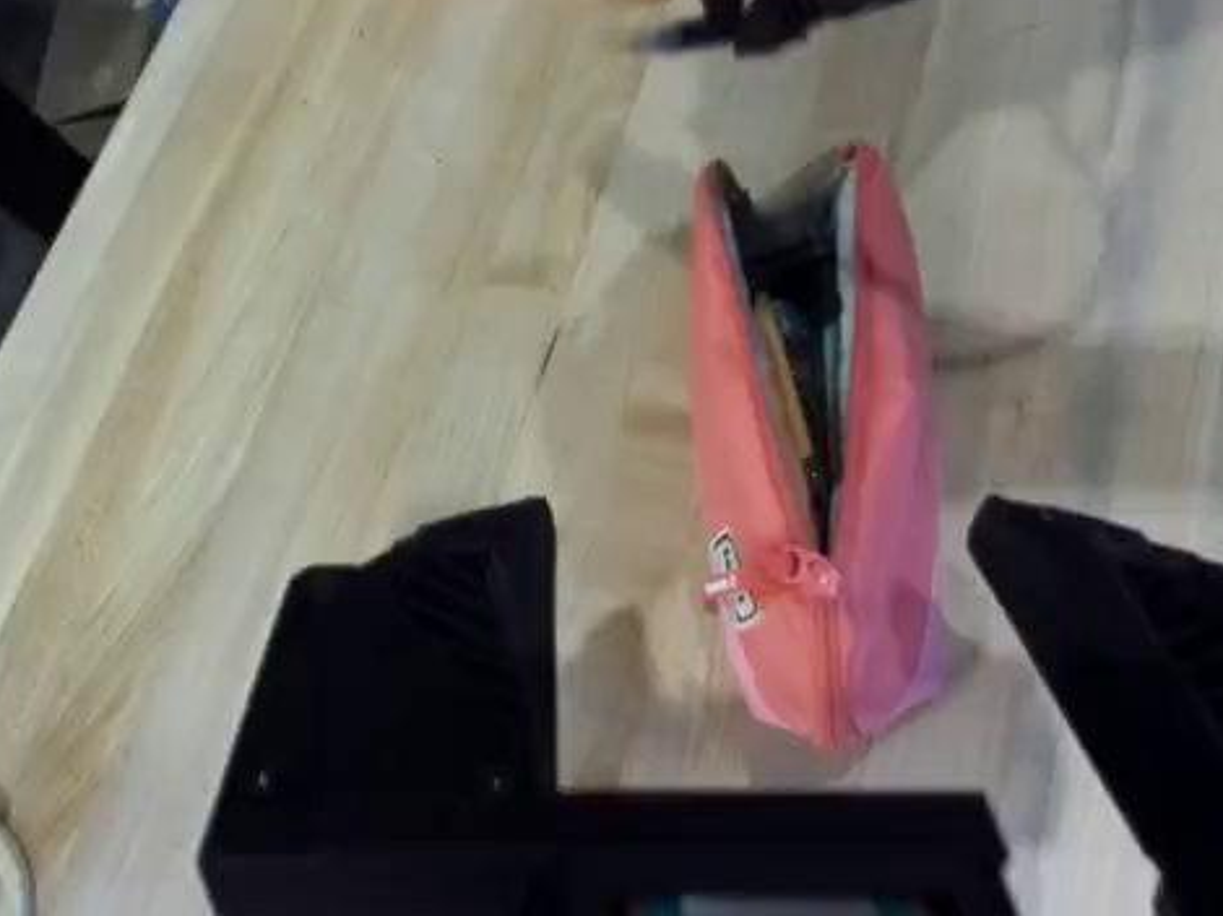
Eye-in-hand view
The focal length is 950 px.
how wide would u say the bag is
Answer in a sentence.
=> That'd be about 3.4 in.
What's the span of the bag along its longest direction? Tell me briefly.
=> Estimated 9.5 in.
